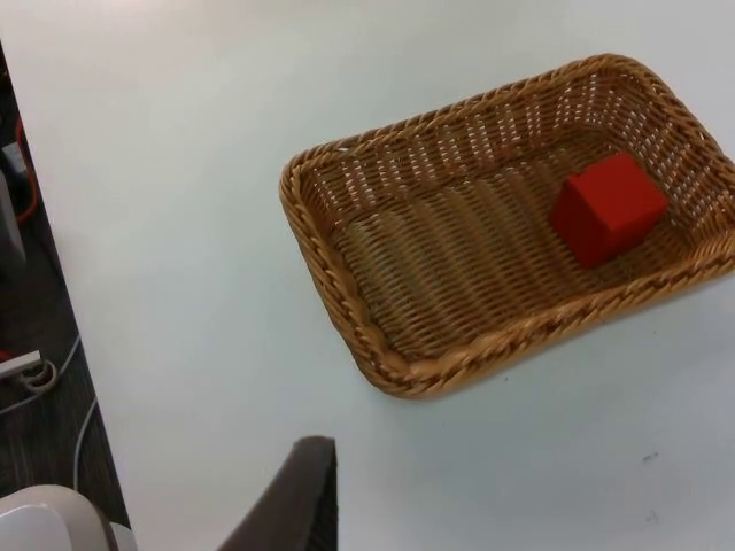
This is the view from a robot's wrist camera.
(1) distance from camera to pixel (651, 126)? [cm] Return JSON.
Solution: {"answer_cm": 52.3}
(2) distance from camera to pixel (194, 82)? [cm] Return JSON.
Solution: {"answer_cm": 60.1}
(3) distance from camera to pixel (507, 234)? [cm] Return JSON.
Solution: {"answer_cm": 51.1}
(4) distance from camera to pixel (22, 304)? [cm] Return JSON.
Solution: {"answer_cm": 136.0}
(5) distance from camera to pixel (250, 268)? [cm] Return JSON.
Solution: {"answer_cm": 51.1}
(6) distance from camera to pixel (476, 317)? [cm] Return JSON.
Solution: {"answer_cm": 47.9}
